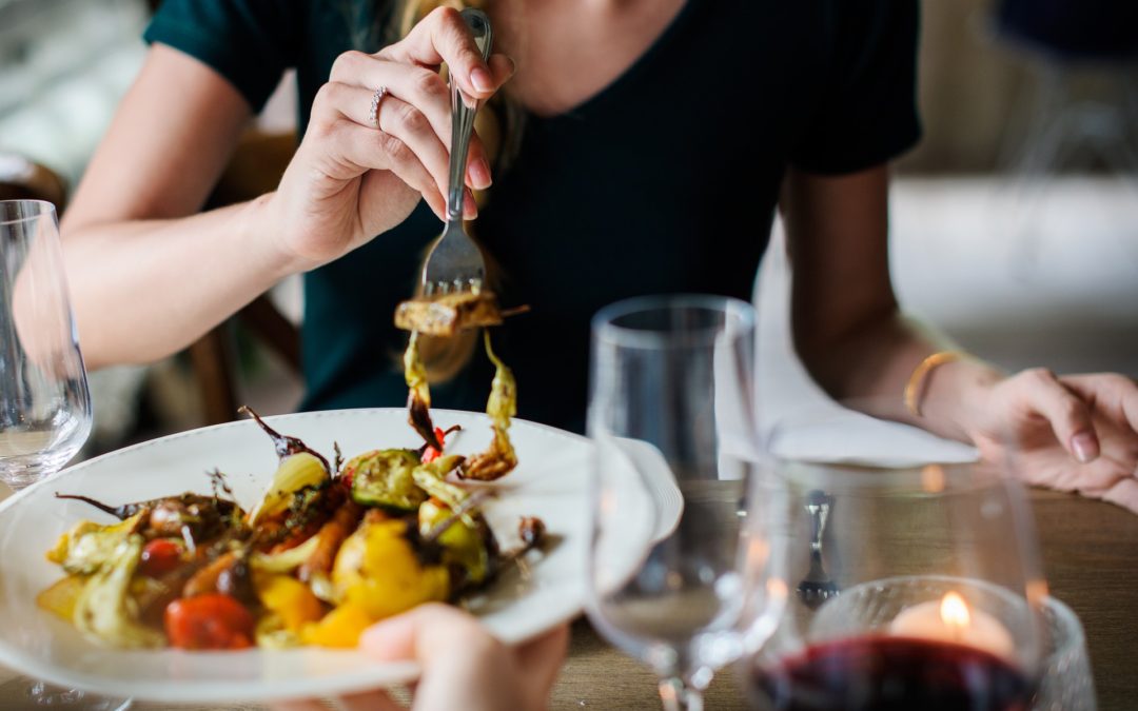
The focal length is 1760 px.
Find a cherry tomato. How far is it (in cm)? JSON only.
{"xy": [209, 623], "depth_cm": 71.9}
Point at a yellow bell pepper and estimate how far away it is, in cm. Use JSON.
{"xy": [386, 571], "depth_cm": 72.8}
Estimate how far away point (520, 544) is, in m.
0.79
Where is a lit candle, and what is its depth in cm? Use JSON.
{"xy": [954, 625], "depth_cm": 67.9}
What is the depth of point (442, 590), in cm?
73.6
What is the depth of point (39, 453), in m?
0.90
